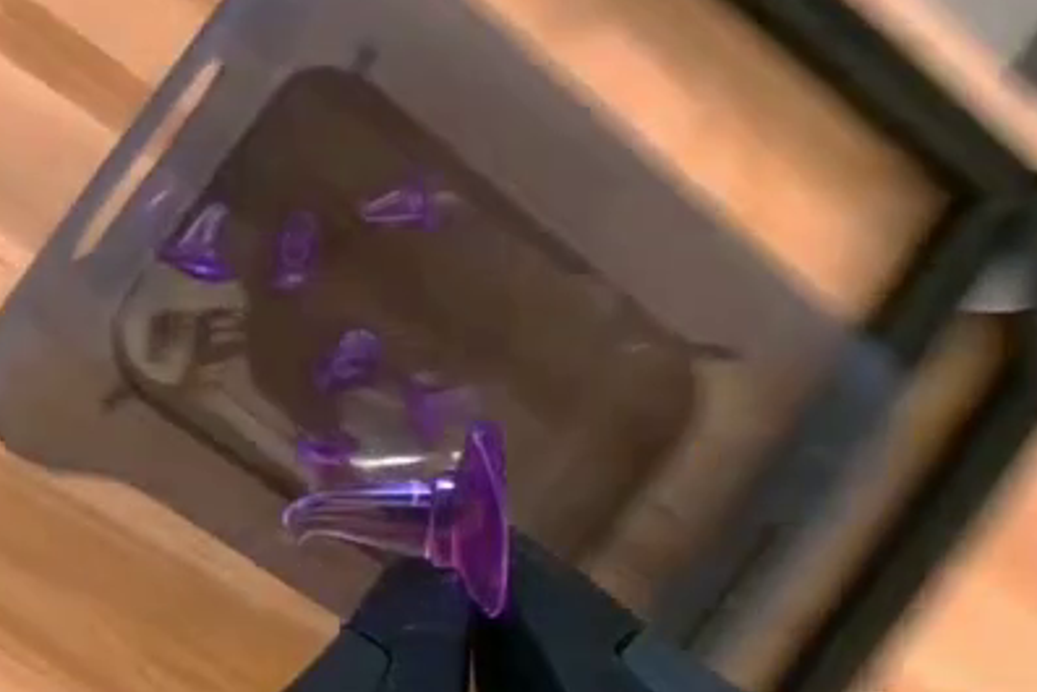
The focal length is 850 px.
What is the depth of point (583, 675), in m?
0.067
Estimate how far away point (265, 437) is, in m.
0.273
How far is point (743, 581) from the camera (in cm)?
30.4
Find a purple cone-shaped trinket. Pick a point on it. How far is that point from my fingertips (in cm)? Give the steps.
Where the fingertips would meet: pixel (480, 554), depth: about 10.9 cm
Purple cone-shaped trinket: pixel (191, 254), depth: about 25.9 cm
Forward = object depth - fingertip depth = 25.9 - 10.9 = 15.0 cm
Right of the fingertips: about -7.4 cm
Down from the fingertips: about -6.6 cm
Distance = sqrt(forward^2 + right^2 + down^2) = sqrt(15.0^2 + (-7.4)^2 + (-6.6)^2) = 18.0 cm
